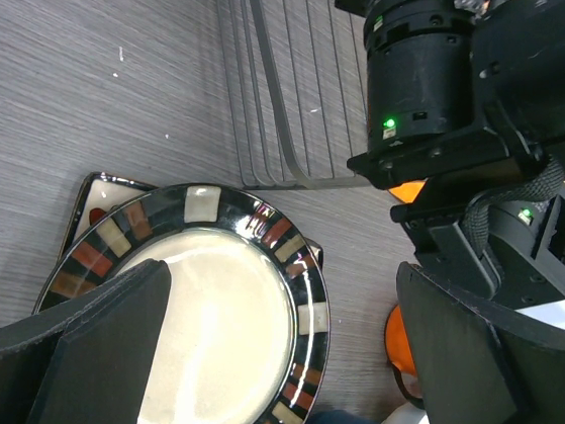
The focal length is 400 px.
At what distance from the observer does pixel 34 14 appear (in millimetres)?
266

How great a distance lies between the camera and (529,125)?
5.77 inches

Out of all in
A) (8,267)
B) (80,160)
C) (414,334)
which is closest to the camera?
(414,334)

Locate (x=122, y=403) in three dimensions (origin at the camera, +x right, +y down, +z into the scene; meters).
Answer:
(-0.043, 0.052, 0.107)

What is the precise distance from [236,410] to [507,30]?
29.1 cm

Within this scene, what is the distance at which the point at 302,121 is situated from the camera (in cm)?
39.2

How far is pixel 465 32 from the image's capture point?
0.166 m

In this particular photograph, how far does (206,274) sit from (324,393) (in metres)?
0.180

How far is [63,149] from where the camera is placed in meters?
0.267

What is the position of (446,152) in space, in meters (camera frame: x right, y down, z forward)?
(0.069, -0.025, 0.166)

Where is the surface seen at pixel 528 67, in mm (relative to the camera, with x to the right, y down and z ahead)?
(84, -49, 133)

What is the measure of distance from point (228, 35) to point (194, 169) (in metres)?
0.128

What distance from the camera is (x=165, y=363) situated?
0.273 m

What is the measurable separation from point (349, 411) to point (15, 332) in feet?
1.243

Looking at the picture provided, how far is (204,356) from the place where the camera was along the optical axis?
0.952ft

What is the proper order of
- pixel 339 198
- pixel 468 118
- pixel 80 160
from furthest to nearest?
1. pixel 339 198
2. pixel 80 160
3. pixel 468 118

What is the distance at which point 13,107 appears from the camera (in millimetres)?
253

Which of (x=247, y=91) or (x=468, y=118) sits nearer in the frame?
(x=468, y=118)

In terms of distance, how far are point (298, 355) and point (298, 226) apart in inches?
4.63

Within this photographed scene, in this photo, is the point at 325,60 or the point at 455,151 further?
the point at 325,60

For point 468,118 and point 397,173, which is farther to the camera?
point 397,173

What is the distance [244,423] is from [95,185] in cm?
20.4

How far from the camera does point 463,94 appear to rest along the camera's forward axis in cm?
16.2
